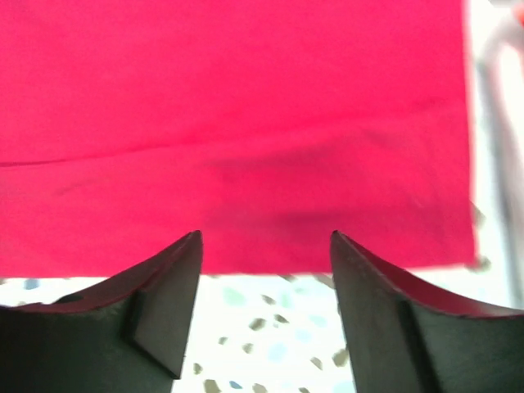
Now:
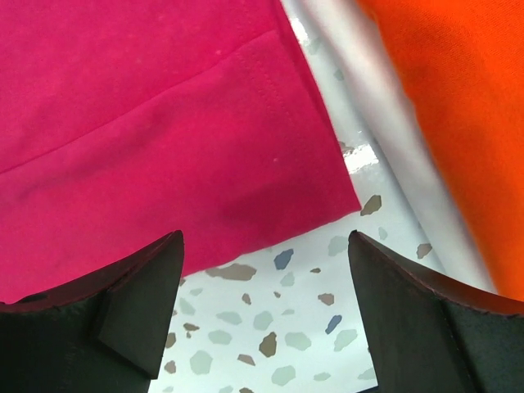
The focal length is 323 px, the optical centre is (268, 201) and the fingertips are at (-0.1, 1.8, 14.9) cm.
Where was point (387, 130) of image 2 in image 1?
out of view
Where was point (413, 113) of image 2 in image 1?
out of view
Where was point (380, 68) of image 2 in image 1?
out of view
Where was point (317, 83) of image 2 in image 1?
[475, 153]
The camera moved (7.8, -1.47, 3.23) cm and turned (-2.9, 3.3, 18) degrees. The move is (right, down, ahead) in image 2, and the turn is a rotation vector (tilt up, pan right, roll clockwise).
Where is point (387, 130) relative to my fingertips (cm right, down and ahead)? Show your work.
Same point in image 1: out of view, so can't triangulate
Depth by eye ≈ 15.2 cm
Right of the camera = (x - centre x) * depth / focal length = (387 - 268) * 15.2 / 323 = 5.6 cm
Down from the camera = (y - centre y) * depth / focal length = (130 - 201) * 15.2 / 323 = -3.3 cm
Offset = (right, down, depth) - fingertips = (5.6, -3.3, 15.2) - (-0.1, 1.8, 14.9) = (5.7, -5.1, 0.3) cm
If I closed now, would that point be between the fingertips? no
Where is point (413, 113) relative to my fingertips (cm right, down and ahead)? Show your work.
Same point in image 1: out of view, so can't triangulate
Depth by eye ≈ 14.1 cm
Right of the camera = (x - centre x) * depth / focal length = (413 - 268) * 14.1 / 323 = 6.3 cm
Down from the camera = (y - centre y) * depth / focal length = (113 - 201) * 14.1 / 323 = -3.8 cm
Offset = (right, down, depth) - fingertips = (6.3, -3.8, 14.1) - (-0.1, 1.8, 14.9) = (6.4, -5.6, -0.8) cm
If I closed now, would that point be between the fingertips? no
